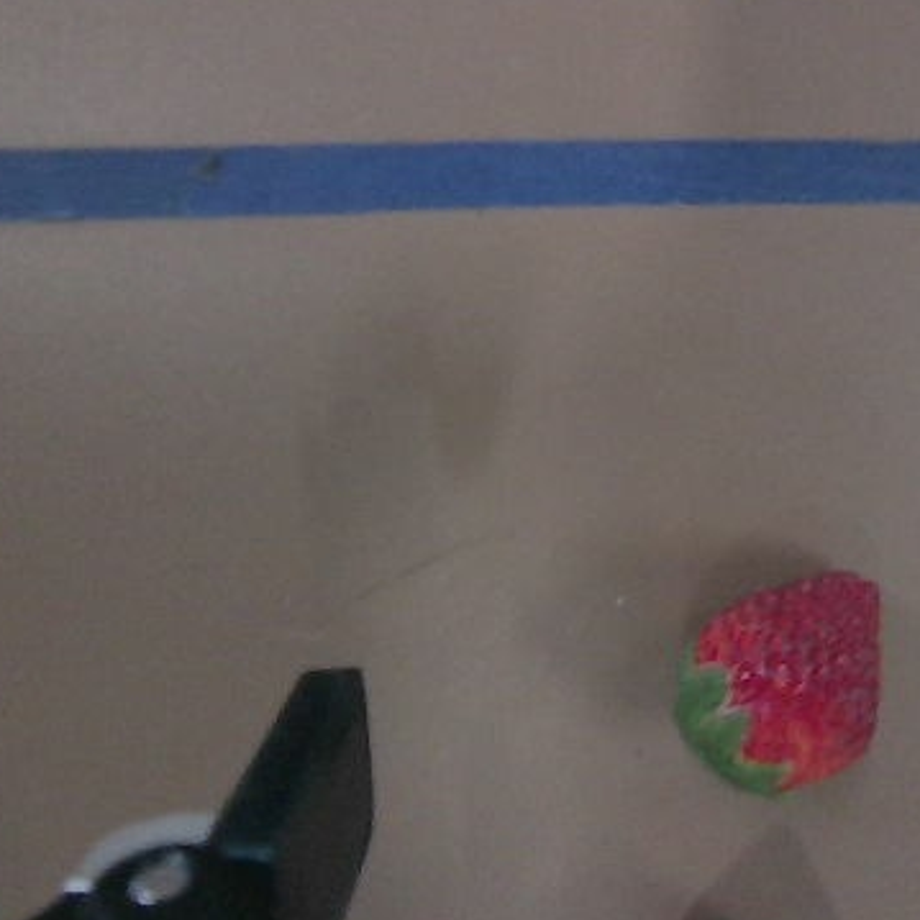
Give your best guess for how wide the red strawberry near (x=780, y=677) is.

About 31 millimeters.

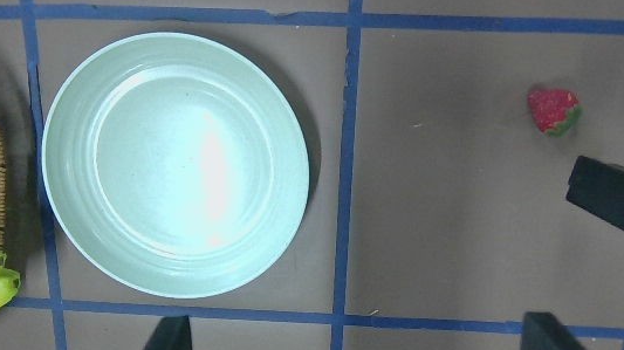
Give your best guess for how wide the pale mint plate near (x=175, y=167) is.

About 193 millimeters.

